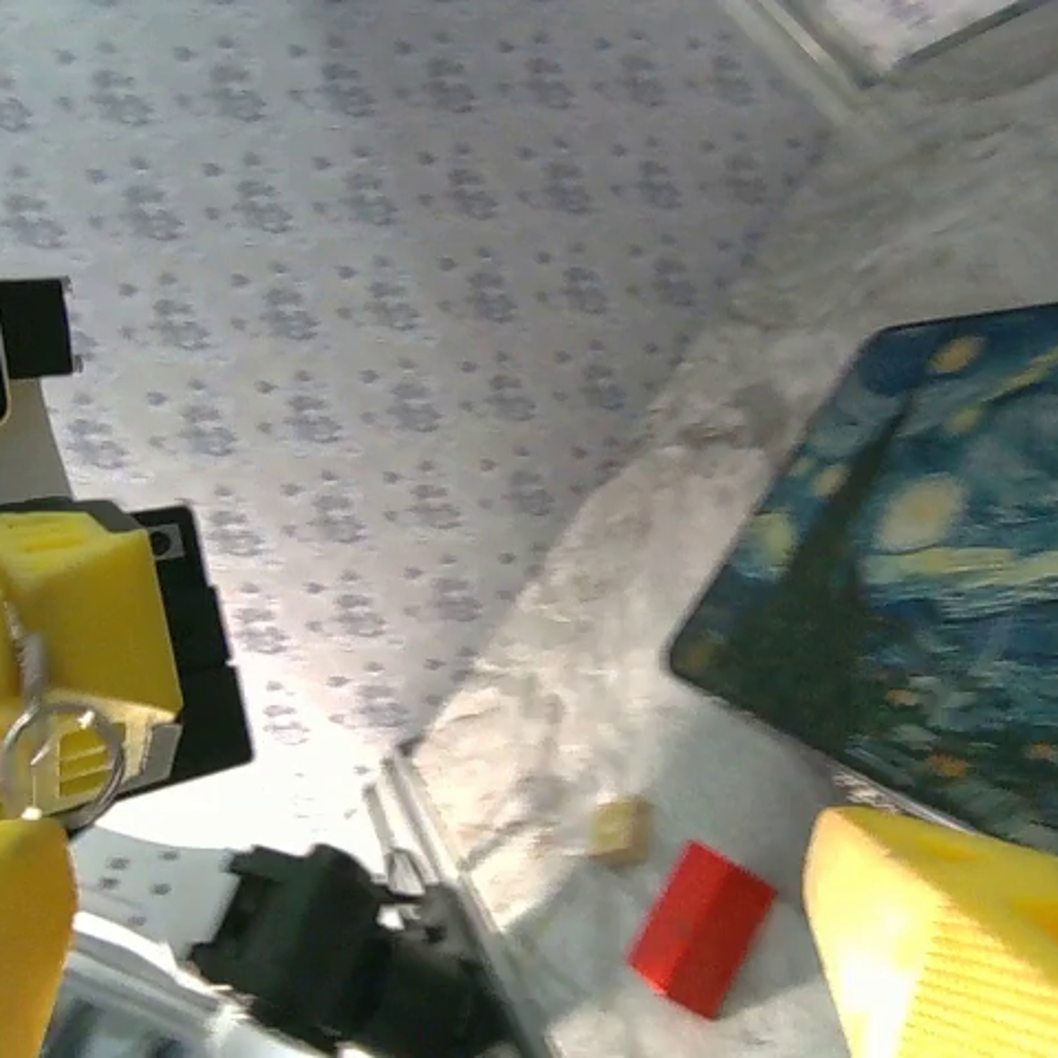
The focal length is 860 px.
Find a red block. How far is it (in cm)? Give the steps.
Position in the image: (710, 909)
Endpoints: (667, 995), (735, 864)
Size in the image = sqrt((735 - 667)^2 + (995 - 864)^2) = 148 px
True size ≈ 5.7 cm
Distance = focal length * true size / size in the image = 860 * 5.7 / 148 = 33.1 cm
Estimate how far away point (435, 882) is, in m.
0.567
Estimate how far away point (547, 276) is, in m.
0.737
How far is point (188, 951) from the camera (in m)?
0.406
